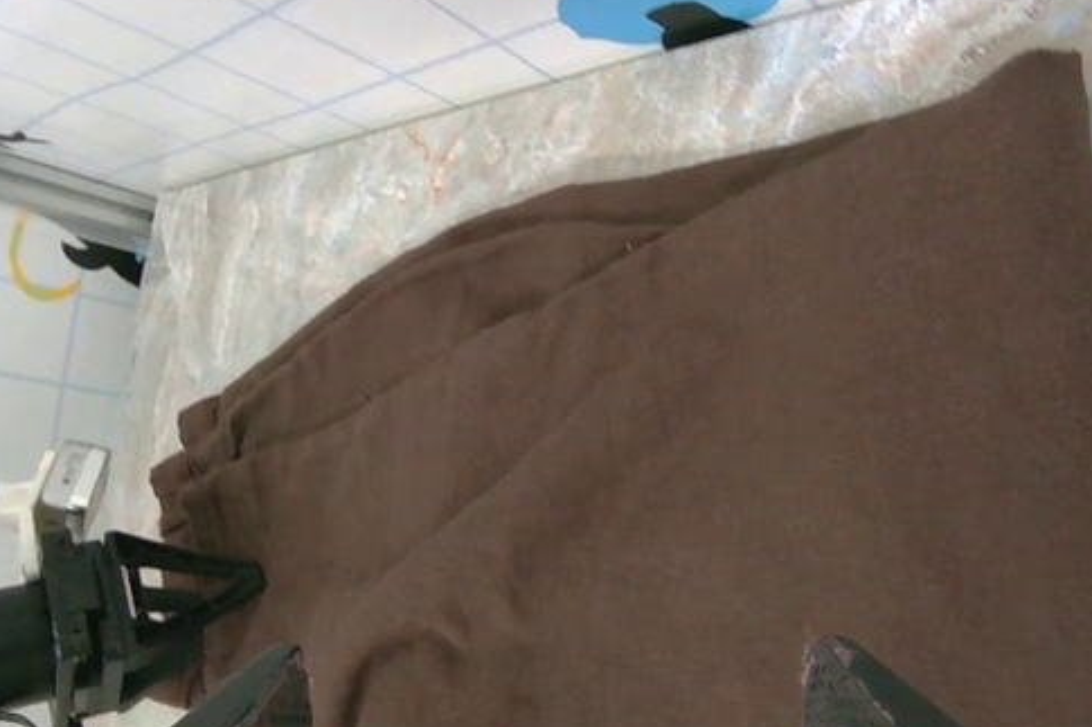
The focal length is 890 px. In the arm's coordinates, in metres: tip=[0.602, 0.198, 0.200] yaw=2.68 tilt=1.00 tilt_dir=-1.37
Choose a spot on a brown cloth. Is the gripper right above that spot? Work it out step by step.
Brown cloth: at (645, 435)
Where the gripper would land: (1046, 641)
Gap right in the picture: about -0.115 m
Gap up in the picture: about 0.067 m
Picture right, in the arm's axes = (cos(yaw), sin(yaw)) = (cos(2.68), sin(2.68)) = (-0.895, 0.445)
Picture up, in the arm's axes = (-sin(yaw), cos(yaw)) = (-0.445, -0.895)
Move = gap right * picture right + gap up * picture up = -0.115 * (-0.895, 0.445) + 0.067 * (-0.445, -0.895) = (0.073, -0.111) m
Goal = tip + move = (0.602, 0.198) + (0.073, -0.111) = (0.675, 0.087) m
Length of the move = sqrt(0.073^2 + (-0.111)^2) = 0.133 m
Lined up (within 0.02 m)? 0.133 >= 0.02, so no
